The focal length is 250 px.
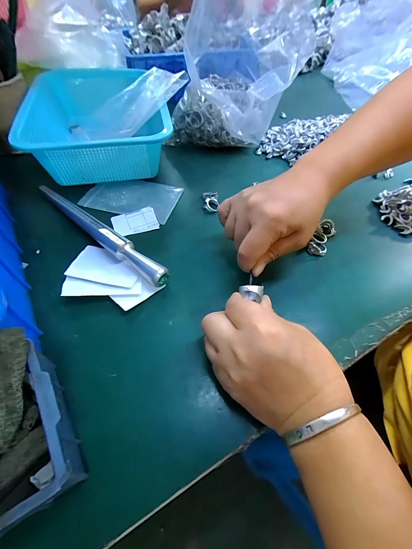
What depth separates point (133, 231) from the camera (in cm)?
31.6

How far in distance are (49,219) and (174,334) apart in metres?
0.23

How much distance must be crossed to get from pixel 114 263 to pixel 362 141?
277 mm

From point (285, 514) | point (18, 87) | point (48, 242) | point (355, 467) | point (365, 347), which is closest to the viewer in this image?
point (355, 467)

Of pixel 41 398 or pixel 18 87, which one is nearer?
pixel 41 398

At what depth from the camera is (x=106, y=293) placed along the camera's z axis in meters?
0.25

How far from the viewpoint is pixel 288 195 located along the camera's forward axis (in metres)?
0.23

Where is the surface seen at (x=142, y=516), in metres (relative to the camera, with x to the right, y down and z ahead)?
(-0.040, 0.154, 0.160)

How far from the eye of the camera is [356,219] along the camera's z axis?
0.34 m

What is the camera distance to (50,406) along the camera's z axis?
0.15 meters

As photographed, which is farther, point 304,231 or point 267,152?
point 267,152

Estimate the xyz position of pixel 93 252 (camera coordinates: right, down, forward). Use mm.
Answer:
(-130, -25, 292)

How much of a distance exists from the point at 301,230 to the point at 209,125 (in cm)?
26.9

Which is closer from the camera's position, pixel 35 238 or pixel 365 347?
pixel 365 347

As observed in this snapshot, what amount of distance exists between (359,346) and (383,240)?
0.16 metres

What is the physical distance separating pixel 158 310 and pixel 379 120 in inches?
10.85

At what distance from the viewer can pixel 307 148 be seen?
1.370 ft

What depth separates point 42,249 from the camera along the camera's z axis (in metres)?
0.29

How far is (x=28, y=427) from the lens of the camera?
163 mm

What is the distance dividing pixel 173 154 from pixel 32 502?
447mm

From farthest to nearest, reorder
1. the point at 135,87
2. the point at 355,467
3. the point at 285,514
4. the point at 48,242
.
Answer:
the point at 285,514, the point at 135,87, the point at 48,242, the point at 355,467

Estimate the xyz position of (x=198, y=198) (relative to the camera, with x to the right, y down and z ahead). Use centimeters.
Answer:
(-1.1, -10.8, 36.1)

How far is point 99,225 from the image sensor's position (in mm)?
295
